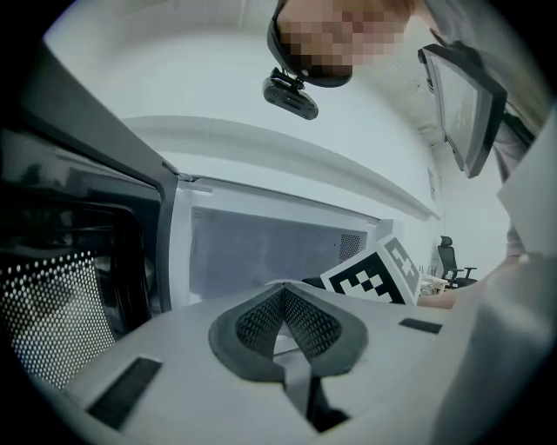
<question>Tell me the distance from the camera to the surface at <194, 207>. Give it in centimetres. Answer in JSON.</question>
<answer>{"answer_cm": 11.4}</answer>
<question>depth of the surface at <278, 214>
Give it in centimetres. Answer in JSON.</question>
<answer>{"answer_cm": 14.7}</answer>
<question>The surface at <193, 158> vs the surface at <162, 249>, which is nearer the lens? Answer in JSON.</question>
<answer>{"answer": "surface at <162, 249>"}</answer>
